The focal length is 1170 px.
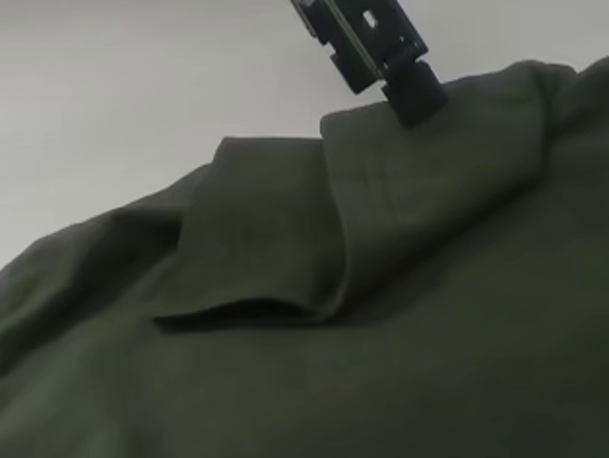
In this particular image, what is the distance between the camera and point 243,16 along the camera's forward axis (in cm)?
62.9

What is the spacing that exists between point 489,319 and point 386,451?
0.064m

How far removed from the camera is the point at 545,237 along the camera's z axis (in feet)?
1.314

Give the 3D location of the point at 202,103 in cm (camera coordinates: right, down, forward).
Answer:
(-4.7, -5.8, 54.5)

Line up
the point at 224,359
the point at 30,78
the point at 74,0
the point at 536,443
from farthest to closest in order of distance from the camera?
the point at 74,0 > the point at 30,78 > the point at 224,359 > the point at 536,443

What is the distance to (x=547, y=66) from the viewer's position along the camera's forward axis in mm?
488

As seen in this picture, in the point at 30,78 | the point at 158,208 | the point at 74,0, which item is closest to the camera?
the point at 158,208

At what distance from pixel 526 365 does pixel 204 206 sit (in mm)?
144

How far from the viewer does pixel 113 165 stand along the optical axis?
50.6 centimetres

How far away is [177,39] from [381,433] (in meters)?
0.331

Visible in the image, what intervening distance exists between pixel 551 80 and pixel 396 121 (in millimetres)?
75

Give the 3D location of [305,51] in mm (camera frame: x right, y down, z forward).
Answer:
(0, -88, 577)

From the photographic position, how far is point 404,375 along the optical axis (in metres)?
0.354

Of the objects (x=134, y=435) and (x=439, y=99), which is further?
(x=439, y=99)

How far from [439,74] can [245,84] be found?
0.093 meters

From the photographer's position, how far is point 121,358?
0.381 metres

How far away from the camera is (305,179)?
1.440 feet

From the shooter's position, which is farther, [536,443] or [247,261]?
[247,261]

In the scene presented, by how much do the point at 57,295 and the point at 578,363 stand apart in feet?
0.578

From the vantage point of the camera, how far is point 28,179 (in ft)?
1.662

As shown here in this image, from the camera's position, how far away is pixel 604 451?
316mm

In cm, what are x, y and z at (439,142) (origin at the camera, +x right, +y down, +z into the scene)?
(5.1, -3.3, 43.9)

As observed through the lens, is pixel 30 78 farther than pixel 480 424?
Yes
